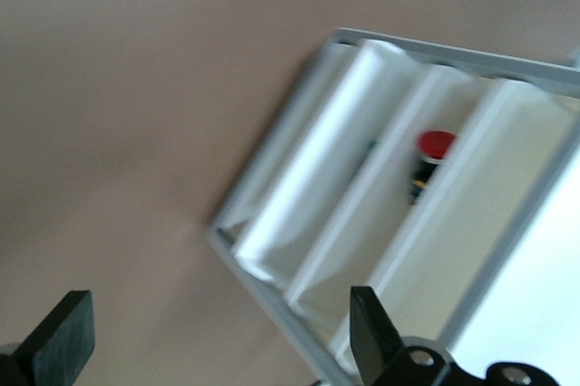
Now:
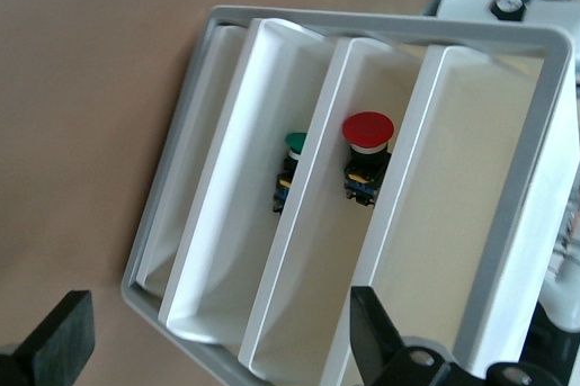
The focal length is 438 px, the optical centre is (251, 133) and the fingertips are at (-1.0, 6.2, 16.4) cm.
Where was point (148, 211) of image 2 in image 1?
[243, 177]
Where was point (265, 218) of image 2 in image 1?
[333, 204]
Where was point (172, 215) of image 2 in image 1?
[261, 185]
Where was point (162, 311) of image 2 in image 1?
[235, 246]
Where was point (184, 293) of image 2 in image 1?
[254, 242]
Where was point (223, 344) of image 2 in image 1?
[275, 286]
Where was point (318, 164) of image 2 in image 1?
[386, 166]
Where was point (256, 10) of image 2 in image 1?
[369, 34]
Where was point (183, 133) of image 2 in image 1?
[286, 121]
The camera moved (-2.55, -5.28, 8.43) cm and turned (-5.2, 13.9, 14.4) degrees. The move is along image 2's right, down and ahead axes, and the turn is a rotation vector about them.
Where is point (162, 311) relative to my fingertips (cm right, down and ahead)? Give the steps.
Same point in image 1: (235, 246)
Lens distortion: small
Corrected for the turn = (235, 246) rotated by (5.2, -13.9, -14.4) degrees = (153, 221)
Parallax in y = 221 - 311 = -90 px
Pixels from centre = 221 - 133 = 88 px
Depth = (focal length * move down - pixels from centre * move ahead) / parallax = (438 * (-5.28) - 88 * 8.43) / (-90) = (-2312.64 - 741.84) / (-90) = -3054.48 / (-90) = 33.9 cm
Right of the camera = (x - centre x) * depth / focal length = (162 - 251) * 33.9 / 438 = -6.9 cm
Down from the camera = (y - centre y) * depth / focal length = (311 - 133) * 33.9 / 438 = 13.8 cm
From the fingertips = (right, down, depth) - fingertips = (-6.9, 13.8, 33.9) - (-1.0, 6.2, 16.4) = (-5.9, 7.6, 17.5) cm
Between the fingers? no
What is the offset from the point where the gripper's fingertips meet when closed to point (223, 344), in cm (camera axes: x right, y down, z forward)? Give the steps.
Same point in image 1: (275, 286)
Lens distortion: small
Corrected for the turn = (275, 286) rotated by (5.2, -13.9, -14.4) degrees = (202, 246)
Parallax in y = 246 - 344 = -98 px
Pixels from centre = 246 - 133 = 113 px
Depth = (focal length * move down - pixels from centre * move ahead) / parallax = (438 * (-5.28) - 113 * 8.43) / (-98) = (-2312.64 - 952.59) / (-98) = -3265.23 / (-98) = 33.3 cm
Right of the camera ~ -2.1 cm
Down from the camera ~ 16.2 cm
From the fingertips = (right, down, depth) - fingertips = (-2.1, 16.2, 33.3) - (-1.0, 6.2, 16.4) = (-1.1, 10.0, 16.9) cm
Between the fingers? no
